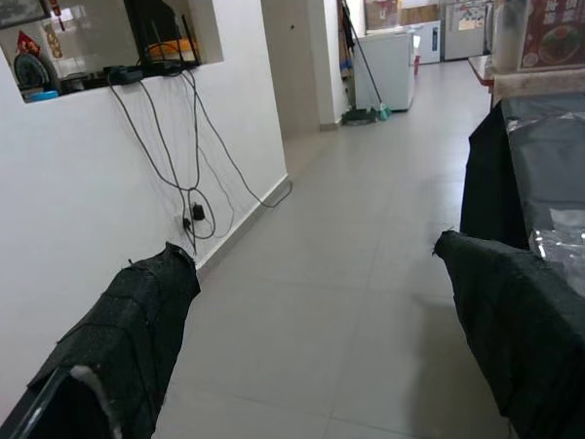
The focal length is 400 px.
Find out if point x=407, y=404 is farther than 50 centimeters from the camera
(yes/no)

Yes.

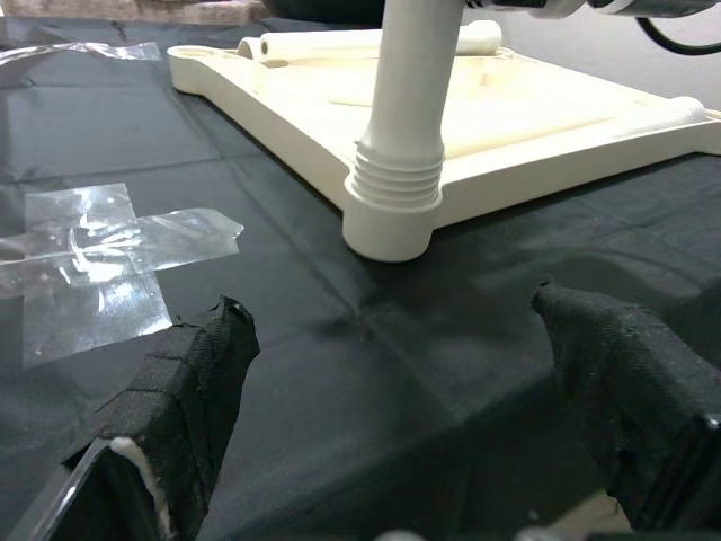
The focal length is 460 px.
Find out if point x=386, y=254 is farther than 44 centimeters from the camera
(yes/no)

No.

